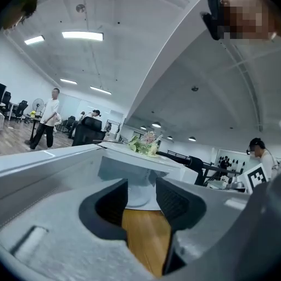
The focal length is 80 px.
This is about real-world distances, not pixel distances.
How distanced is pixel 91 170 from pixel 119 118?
16.286 ft

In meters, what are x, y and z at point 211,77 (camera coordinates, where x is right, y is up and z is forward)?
(1.749, 1.575, 1.367)

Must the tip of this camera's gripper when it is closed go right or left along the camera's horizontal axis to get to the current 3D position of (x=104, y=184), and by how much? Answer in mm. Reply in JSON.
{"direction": "left", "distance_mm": 48}

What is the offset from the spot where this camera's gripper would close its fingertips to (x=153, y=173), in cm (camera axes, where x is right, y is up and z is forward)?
(6.2, -13.8, 34.9)

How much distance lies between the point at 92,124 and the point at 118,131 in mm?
3716

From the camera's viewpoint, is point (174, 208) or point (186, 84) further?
point (186, 84)

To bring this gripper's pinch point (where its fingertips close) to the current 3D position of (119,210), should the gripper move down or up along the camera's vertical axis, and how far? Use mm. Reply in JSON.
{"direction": "down", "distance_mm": 26}

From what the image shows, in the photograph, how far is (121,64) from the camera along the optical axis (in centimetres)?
225.4

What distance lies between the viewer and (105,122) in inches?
180.43

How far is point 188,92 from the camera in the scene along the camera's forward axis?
216.7 centimetres

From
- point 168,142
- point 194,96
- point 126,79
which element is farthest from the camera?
point 168,142

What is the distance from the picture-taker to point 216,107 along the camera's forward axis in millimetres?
2151

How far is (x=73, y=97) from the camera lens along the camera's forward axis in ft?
12.093

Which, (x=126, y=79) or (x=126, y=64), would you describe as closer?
(x=126, y=64)

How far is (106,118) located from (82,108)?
4.961 feet

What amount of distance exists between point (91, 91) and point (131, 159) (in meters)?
5.474

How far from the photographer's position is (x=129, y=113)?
384.7cm

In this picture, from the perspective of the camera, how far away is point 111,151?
0.270m

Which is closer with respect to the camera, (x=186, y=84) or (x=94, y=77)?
(x=186, y=84)

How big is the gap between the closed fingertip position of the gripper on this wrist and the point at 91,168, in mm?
193

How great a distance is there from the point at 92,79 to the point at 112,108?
1.865 metres

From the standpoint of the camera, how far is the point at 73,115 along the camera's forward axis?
3.805 meters

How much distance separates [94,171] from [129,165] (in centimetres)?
31.2

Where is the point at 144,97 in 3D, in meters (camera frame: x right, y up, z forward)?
(0.086, 1.099, 1.967)

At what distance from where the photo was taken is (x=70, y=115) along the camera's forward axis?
3.726 m

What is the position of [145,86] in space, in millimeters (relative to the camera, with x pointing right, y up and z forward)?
(99, 1090, 1492)

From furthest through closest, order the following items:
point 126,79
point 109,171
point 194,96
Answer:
1. point 126,79
2. point 194,96
3. point 109,171
